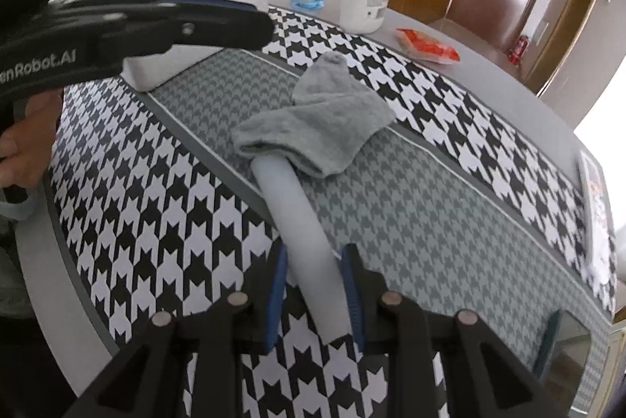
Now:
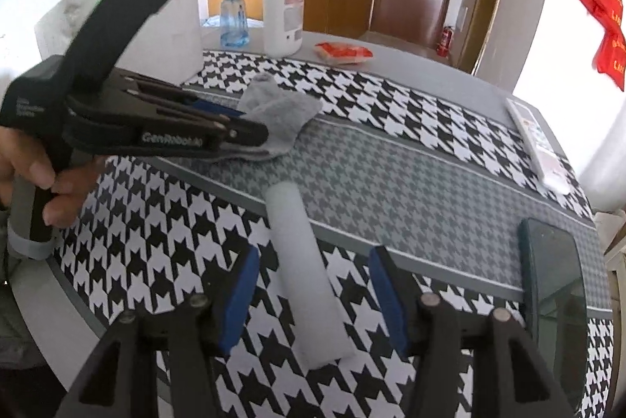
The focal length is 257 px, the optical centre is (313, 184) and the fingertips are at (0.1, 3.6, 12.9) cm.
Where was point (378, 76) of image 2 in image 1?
[461, 86]
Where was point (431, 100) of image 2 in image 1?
[511, 132]
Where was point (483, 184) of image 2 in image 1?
[537, 256]
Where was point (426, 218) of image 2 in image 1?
[473, 290]
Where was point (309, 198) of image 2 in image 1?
[356, 237]
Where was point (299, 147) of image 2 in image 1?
[360, 162]
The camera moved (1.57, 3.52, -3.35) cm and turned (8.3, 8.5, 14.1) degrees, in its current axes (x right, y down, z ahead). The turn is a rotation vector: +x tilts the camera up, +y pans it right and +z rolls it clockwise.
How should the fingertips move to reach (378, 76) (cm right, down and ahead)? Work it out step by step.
Match in image 1: (461, 86)
Lens distortion: too large to triangulate
Depth by eye ≈ 30.7 cm
Right of the camera ≈ 8.6 cm
Down from the camera ≈ -14.1 cm
Offset = (right, down, depth) − fingertips = (8.6, -14.1, 30.7) − (0.1, 3.6, 12.9) = (8.5, -17.7, 17.8) cm
Between the fingers? no
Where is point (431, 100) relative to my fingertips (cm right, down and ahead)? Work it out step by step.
Match in image 1: (511, 132)
Lens distortion: too large to triangulate
Depth by eye ≈ 28.0 cm
Right of the camera ≈ 14.6 cm
Down from the camera ≈ -10.3 cm
Offset = (right, down, depth) − fingertips = (14.6, -10.3, 28.0) − (0.1, 3.6, 12.9) = (14.5, -13.9, 15.1) cm
Between the fingers? no
